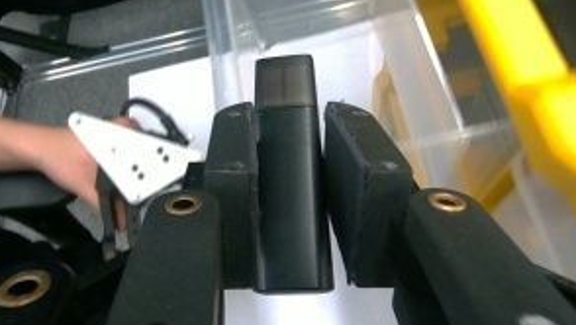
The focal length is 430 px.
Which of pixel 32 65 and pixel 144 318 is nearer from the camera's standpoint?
pixel 144 318

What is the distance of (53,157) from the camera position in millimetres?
365

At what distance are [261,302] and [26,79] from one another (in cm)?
142.4

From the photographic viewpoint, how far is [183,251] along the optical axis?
0.062 metres

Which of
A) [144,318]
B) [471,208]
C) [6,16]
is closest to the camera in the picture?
[144,318]

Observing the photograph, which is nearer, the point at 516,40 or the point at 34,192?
the point at 516,40

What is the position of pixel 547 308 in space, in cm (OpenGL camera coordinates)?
(3.2, -1.8, -5.4)

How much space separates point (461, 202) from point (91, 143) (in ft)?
0.842

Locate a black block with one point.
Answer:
(290, 179)

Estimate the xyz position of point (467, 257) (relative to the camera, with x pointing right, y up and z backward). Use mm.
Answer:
(25, -13, -63)

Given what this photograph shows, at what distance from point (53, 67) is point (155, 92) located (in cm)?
114.7

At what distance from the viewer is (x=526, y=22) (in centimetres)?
12.0

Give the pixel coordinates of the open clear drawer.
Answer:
[316, 2]

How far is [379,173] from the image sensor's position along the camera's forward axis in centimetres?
7.7

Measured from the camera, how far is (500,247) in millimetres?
66

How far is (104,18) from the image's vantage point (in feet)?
4.758

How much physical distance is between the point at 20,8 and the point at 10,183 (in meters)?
1.249

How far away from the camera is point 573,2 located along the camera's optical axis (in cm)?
11.9

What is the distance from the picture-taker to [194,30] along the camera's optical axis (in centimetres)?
136.4
